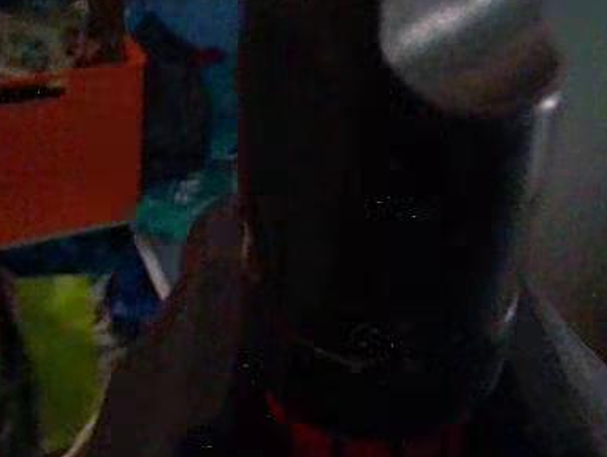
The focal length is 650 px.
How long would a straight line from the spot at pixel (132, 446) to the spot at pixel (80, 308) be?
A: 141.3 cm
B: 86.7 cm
B: 86.7 cm
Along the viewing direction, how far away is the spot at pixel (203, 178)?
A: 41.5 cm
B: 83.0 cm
B: 83.0 cm
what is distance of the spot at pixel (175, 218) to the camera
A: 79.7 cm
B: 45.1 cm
A: 79.7 cm
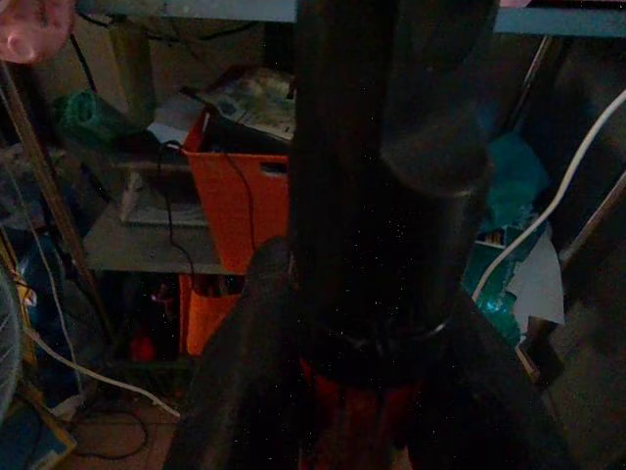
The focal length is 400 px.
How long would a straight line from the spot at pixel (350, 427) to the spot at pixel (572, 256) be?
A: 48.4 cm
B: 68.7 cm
B: 68.7 cm
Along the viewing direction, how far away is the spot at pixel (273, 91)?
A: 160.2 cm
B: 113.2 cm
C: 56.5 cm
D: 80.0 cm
C: 56.5 cm
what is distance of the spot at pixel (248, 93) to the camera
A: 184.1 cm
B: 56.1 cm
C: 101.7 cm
B: 56.1 cm
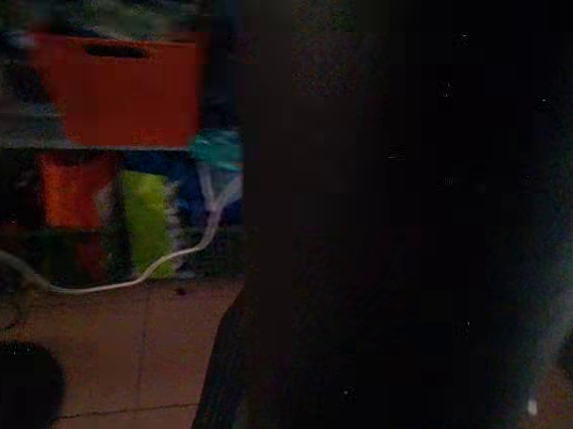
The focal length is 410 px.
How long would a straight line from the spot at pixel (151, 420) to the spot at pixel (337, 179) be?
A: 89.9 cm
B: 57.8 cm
A: 89.9 cm
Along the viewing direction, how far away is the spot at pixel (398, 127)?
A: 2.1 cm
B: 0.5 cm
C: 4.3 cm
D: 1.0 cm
C: 4.3 cm
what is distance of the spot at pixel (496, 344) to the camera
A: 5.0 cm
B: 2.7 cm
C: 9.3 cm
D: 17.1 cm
A: 5.0 cm
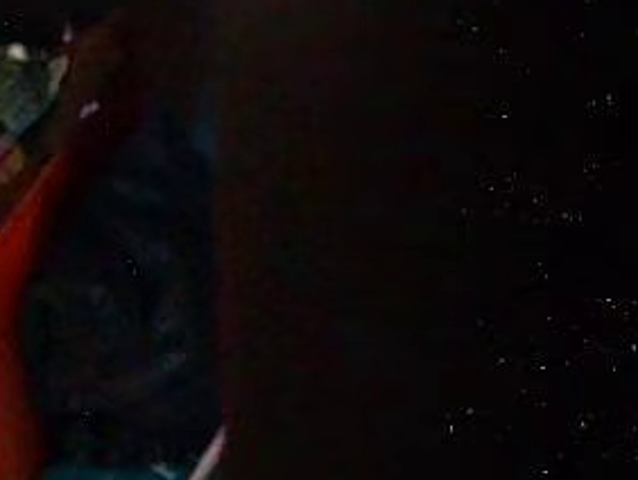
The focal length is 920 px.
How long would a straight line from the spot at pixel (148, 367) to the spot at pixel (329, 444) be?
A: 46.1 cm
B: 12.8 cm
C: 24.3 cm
A: 46.1 cm
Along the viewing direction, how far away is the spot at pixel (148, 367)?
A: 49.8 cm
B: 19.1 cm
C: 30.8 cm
A: 49.8 cm
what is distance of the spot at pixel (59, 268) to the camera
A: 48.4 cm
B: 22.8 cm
A: 48.4 cm
